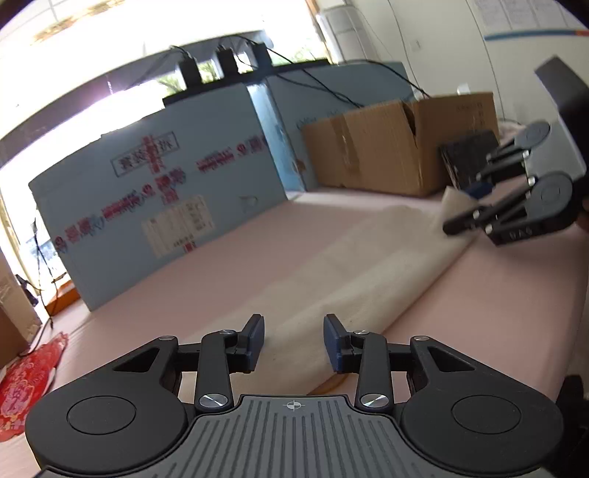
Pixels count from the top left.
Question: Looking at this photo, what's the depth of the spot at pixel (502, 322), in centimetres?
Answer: 13.5 centimetres.

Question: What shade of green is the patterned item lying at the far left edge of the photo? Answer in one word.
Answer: Red

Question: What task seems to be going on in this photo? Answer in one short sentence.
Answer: Robot grippers seem to be handling or spreading out a piece of pale cloth on a table.

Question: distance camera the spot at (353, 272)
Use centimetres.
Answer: 24.6 centimetres.

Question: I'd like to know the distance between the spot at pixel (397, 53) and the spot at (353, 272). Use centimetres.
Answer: 243.4 centimetres.

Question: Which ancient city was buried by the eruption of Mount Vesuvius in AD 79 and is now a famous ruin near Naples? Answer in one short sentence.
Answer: The city was Pompeii.

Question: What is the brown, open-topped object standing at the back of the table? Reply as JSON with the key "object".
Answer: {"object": "cardboard box"}

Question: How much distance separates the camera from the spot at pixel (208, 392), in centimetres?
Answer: 6.3 centimetres.

